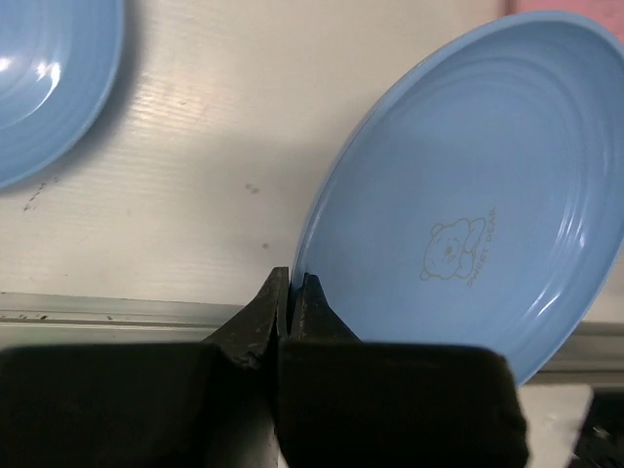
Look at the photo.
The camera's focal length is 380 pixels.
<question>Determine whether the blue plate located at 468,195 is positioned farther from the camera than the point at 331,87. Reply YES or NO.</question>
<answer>NO</answer>
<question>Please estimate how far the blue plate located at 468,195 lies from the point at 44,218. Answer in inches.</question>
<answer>9.3 inches</answer>
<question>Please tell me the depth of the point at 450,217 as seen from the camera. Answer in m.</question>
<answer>0.175 metres</answer>
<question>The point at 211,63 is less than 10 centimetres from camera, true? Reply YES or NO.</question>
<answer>NO</answer>
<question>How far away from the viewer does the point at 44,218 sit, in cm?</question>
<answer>22.6 centimetres</answer>
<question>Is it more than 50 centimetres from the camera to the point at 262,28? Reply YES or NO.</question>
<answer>NO</answer>
